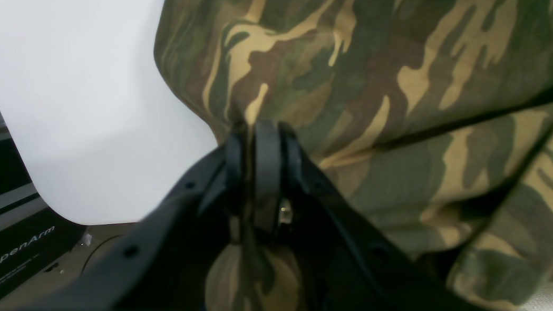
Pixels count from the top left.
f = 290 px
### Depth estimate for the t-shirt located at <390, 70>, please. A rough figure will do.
About 156 mm.

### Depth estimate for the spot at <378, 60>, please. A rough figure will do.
About 157 mm.

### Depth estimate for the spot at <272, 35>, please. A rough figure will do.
About 159 mm.

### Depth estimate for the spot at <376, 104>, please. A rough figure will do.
About 156 mm.

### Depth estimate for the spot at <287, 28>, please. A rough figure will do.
About 161 mm.

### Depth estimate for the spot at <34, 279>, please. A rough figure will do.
About 935 mm.

